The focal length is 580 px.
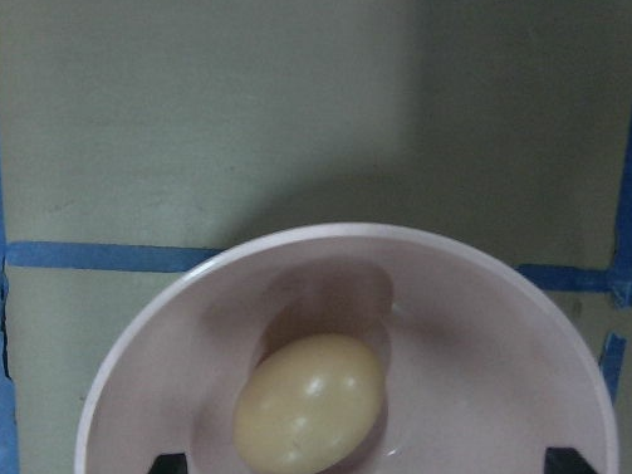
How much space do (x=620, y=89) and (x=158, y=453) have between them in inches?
8.02

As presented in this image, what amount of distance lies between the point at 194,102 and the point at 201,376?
9.8cm

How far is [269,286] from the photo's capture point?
20.4 centimetres

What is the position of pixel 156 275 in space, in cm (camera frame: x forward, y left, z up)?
(21.8, 6.0, -1.5)

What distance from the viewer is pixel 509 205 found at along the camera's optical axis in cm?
21.5

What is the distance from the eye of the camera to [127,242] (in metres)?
0.216

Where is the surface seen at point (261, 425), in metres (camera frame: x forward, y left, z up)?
(0.188, 0.018, -0.062)

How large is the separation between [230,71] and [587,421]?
0.159 m

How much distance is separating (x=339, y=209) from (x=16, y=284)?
124mm

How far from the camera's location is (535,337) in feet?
0.542

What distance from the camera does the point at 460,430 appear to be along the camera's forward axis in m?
0.213

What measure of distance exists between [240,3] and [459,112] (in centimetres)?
8.5

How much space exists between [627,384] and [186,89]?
0.203 metres

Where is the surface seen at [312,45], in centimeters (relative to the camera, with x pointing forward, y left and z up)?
(20.5, 0.1, 6.6)

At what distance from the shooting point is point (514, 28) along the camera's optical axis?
0.205 meters

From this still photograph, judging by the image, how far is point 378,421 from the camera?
221 millimetres

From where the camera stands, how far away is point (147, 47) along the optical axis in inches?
8.03

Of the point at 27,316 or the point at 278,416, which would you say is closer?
the point at 278,416

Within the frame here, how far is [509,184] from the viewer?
0.214 m

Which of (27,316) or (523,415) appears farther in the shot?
(27,316)

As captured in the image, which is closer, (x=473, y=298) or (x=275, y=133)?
(x=473, y=298)
